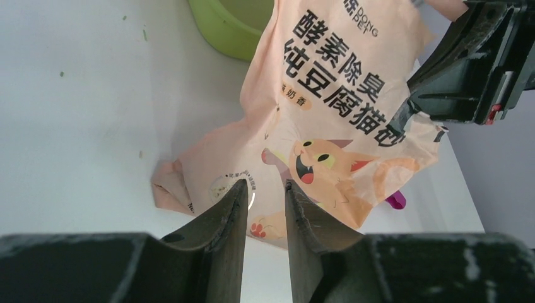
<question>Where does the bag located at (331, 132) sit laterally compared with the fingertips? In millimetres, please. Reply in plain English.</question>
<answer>Relative to the jaws, the side-to-side position of the bag is 62 mm right.</answer>
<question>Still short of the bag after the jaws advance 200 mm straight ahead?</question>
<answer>no</answer>
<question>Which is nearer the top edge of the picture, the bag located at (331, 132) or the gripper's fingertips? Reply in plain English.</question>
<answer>The bag located at (331, 132) is closer to the top edge than the gripper's fingertips.</answer>
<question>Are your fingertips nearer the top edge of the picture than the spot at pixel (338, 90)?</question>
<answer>No.</answer>
